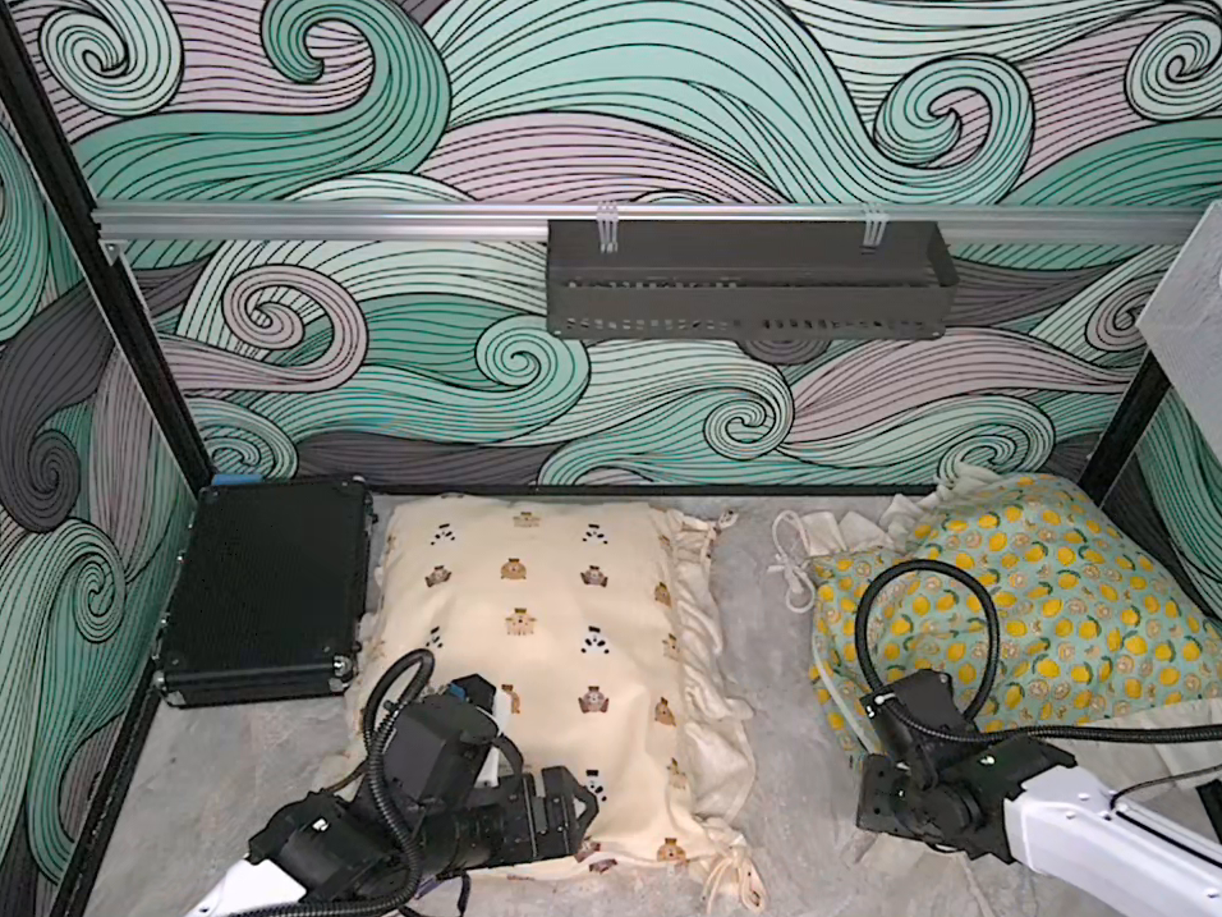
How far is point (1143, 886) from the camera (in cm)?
52.2
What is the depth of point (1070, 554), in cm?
102.1
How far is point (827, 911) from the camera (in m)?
0.883
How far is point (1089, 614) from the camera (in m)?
0.980
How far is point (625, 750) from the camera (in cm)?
89.5
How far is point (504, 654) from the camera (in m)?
0.932
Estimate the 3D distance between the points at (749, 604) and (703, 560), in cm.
7.7
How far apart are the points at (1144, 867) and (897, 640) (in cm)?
54.2
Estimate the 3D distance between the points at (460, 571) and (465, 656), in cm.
10.2
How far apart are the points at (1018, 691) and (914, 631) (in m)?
0.139
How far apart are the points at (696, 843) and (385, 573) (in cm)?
45.4
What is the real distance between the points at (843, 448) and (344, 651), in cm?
68.6
